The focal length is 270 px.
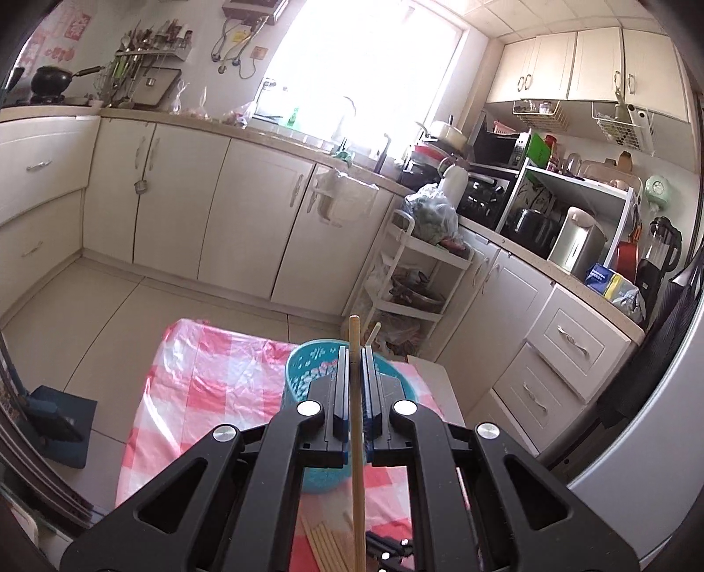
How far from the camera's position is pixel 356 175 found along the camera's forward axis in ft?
3.48

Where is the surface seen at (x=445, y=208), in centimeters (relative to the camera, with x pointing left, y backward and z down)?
(-35.2, -93.4, -28.6)

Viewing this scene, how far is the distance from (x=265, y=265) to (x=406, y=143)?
1.22 m

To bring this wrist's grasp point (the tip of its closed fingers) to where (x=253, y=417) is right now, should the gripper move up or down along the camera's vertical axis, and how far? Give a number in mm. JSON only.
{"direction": "down", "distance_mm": 145}

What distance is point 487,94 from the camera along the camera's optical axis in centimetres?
137.5

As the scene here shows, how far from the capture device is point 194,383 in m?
0.32

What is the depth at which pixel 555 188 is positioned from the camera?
3.433 feet

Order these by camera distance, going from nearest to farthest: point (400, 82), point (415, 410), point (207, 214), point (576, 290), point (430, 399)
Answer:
point (415, 410), point (430, 399), point (576, 290), point (207, 214), point (400, 82)

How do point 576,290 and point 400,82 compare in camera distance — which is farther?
point 400,82

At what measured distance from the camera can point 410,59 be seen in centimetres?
133.6

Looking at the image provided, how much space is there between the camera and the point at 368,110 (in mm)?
1462

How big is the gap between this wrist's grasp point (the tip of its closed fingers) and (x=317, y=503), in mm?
250

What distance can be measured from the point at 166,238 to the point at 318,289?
0.77m

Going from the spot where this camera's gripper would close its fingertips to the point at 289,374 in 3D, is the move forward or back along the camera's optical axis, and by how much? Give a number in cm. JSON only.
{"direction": "forward", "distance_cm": 10.9}

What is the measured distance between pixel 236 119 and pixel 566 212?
184.0 centimetres

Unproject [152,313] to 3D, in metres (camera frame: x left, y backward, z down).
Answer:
(0.823, -0.907, 0.117)

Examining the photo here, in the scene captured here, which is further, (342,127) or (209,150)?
(342,127)

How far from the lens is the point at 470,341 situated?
103.3 centimetres

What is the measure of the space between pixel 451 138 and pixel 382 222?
2.400ft

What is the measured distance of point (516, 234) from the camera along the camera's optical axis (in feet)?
3.65

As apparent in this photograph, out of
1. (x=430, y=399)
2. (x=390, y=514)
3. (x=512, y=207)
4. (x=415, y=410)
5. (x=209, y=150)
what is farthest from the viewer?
(x=512, y=207)

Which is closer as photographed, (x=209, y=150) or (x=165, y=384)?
(x=165, y=384)

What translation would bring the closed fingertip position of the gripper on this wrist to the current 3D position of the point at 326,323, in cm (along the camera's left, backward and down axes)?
(12.3, -126.5, 15.8)

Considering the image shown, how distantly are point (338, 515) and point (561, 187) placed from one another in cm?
149.1

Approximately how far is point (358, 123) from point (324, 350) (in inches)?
64.08

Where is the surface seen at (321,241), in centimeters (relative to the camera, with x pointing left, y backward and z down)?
(12.3, -117.0, -19.5)

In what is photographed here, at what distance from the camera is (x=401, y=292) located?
3.697 ft
